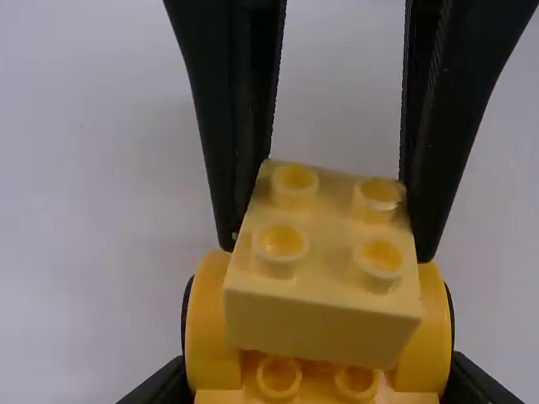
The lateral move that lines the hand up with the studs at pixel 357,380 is 0.008 meters right.
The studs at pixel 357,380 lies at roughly 0.079 meters from the camera.
